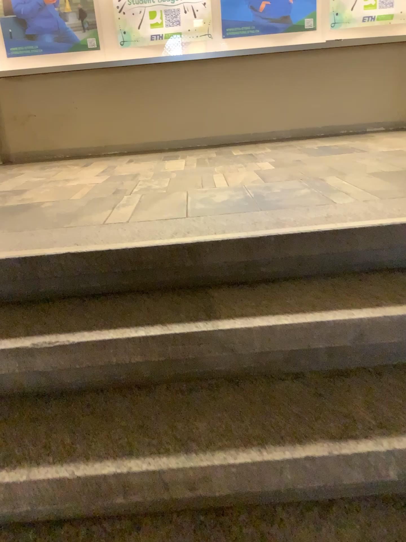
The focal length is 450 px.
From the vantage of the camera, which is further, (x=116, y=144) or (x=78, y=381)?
(x=116, y=144)

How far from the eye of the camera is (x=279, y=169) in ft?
8.32

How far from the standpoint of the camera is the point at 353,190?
1848 mm

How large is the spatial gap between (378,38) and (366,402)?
12.7 feet

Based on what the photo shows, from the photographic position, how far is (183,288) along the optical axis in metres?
1.45

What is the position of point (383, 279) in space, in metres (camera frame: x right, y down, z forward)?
(0.55, 0.04, 1.38)

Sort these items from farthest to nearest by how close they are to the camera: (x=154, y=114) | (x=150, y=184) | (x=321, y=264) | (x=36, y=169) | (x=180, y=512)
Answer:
1. (x=154, y=114)
2. (x=36, y=169)
3. (x=150, y=184)
4. (x=321, y=264)
5. (x=180, y=512)

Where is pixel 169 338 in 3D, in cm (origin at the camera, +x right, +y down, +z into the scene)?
(-9, 19, 117)

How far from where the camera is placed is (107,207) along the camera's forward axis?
195cm

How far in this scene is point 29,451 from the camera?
104 centimetres

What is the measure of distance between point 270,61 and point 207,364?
11.9ft

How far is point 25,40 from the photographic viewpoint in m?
3.98

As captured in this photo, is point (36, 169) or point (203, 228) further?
point (36, 169)

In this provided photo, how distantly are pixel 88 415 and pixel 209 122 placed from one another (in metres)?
3.59

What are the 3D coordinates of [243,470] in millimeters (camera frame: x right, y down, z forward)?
(88, 436, 958)

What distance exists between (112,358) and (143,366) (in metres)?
0.10

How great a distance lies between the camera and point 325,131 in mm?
4293

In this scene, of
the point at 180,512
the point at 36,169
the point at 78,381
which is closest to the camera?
the point at 180,512

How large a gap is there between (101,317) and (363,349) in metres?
0.73

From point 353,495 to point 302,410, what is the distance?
211 mm

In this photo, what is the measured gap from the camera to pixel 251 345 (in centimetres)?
118

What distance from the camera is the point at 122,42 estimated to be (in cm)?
400

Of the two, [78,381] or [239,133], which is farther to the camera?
[239,133]
